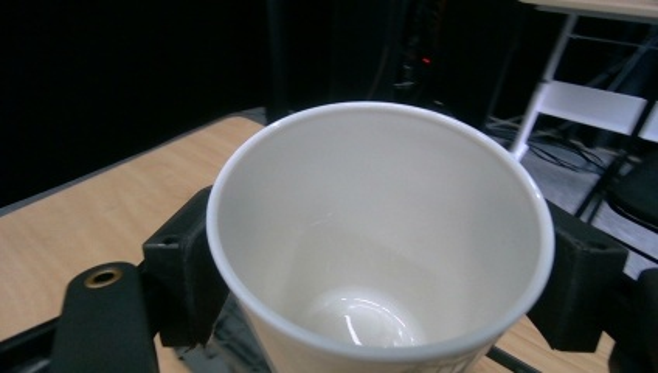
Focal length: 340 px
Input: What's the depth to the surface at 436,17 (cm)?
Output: 167.0 cm
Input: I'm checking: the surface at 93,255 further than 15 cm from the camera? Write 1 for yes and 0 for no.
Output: 1
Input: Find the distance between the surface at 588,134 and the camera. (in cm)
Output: 171.2 cm
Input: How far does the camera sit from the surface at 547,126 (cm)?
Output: 180.8 cm
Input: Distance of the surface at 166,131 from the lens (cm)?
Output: 114.3 cm
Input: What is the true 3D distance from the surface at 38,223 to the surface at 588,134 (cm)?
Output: 215.3 cm
